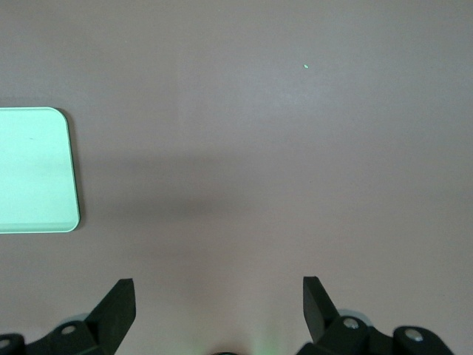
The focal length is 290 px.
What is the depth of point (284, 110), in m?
0.574
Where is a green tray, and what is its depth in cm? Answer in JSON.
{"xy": [38, 196], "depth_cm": 61.0}
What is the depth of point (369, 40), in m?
0.545
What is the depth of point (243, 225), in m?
0.628
